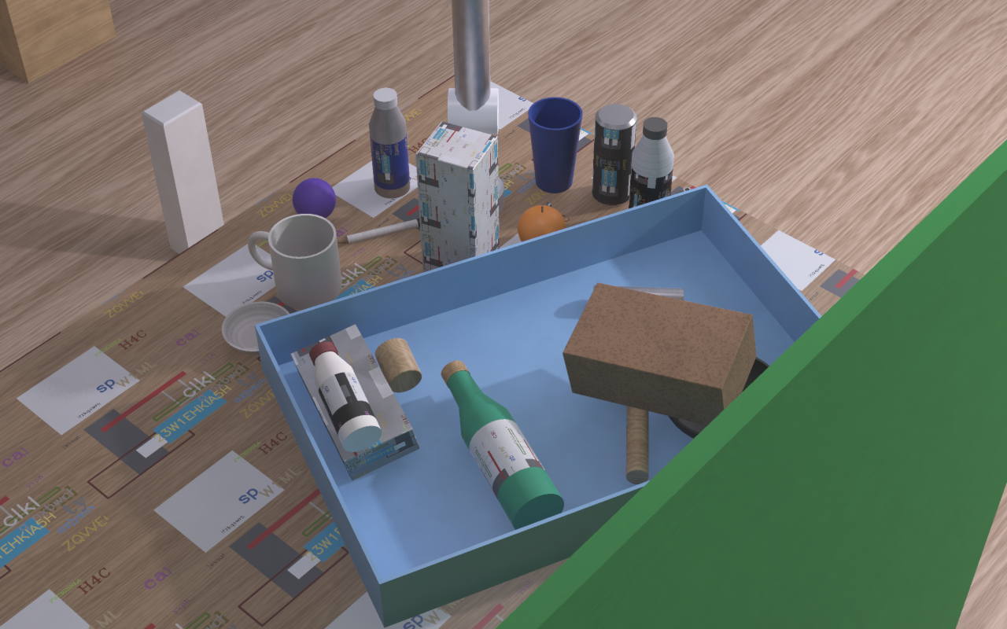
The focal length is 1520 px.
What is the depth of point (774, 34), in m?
3.930
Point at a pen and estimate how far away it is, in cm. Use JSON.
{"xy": [380, 232], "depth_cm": 197.1}
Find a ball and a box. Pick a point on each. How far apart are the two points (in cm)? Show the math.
Ball: at (314, 197), depth ≈ 196.0 cm
Box: at (457, 195), depth ≈ 179.4 cm
Offset across the image ≈ 19.0 cm
Depth offset = 196.0 − 179.4 = 16.6 cm
Total distance = √(offset across the image² + depth offset²) = √(19.0² + 16.6²) = 25.2 cm
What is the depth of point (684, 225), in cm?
195.7
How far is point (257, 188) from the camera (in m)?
3.502
